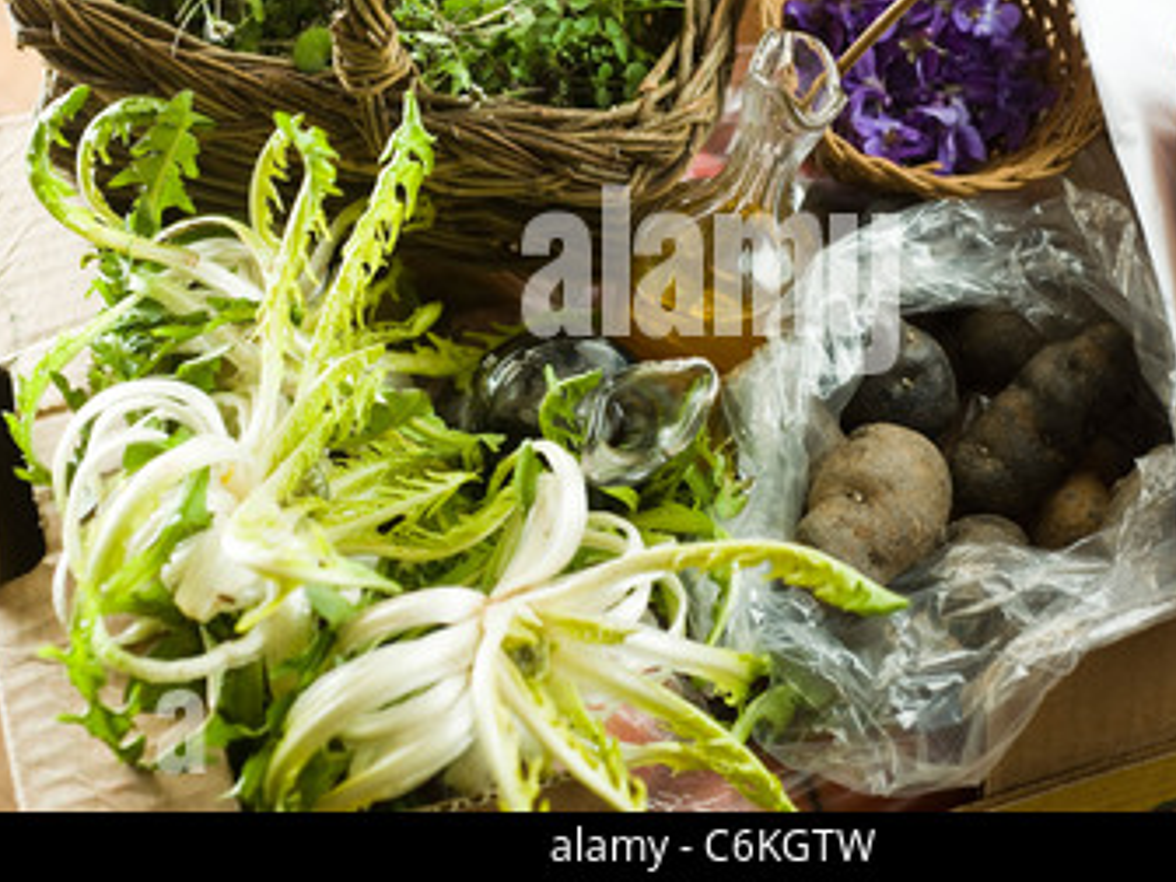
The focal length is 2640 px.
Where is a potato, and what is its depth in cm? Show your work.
Location: (1041, 425)
Opposite edges: (957, 512), (1125, 334)
Size in pixels = √((1125 - 957)² + (512 - 334)²) = 245 px
Physical size ≈ 9.0 cm
Distance from the camera = focal length · physical size / size in pixels = 2640 · 9.0 / 245 = 97.0 cm
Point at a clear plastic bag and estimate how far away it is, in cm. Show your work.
Location: (964, 589)
Opposite edges: (894, 792), (1006, 197)
Size in pixels = √((1006 - 894)² + (792 - 197)²) = 605 px
Physical size ≈ 20.9 cm
Distance from the camera = focal length · physical size / size in pixels = 2640 · 20.9 / 605 = 91.2 cm
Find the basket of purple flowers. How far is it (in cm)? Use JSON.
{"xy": [943, 15], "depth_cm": 107.8}
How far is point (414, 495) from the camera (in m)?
0.863
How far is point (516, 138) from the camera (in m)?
0.927
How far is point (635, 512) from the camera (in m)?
0.904
